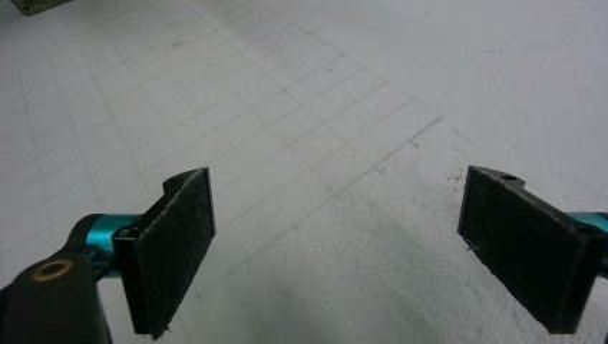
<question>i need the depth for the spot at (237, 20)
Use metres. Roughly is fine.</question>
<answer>Maybe 0.25 metres.</answer>
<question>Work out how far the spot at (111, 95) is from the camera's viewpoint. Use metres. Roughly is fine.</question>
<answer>I'd estimate 0.21 metres.</answer>
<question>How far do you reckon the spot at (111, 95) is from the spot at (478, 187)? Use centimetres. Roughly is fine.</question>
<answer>The distance is about 23 centimetres.</answer>
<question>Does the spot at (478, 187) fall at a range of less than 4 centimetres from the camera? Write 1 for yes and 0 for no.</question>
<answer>0</answer>
